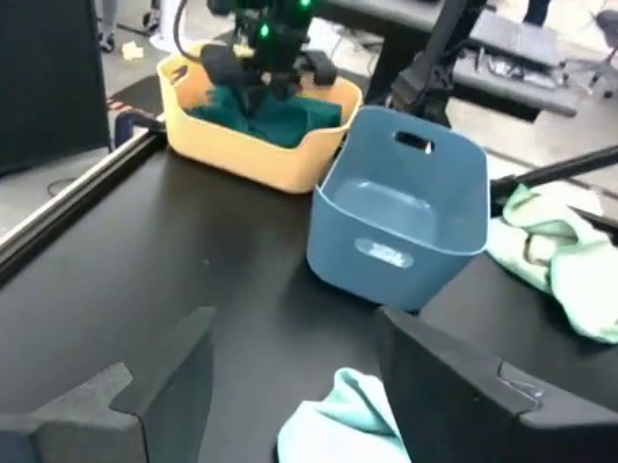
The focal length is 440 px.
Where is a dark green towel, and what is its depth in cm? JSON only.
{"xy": [285, 119], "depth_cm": 60.0}
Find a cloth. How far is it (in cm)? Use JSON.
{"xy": [342, 451], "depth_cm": 33.6}
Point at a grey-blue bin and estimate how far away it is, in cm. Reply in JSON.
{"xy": [403, 203], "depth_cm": 66.2}
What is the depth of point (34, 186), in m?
1.744
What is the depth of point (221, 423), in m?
0.382
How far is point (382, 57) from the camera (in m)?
0.975
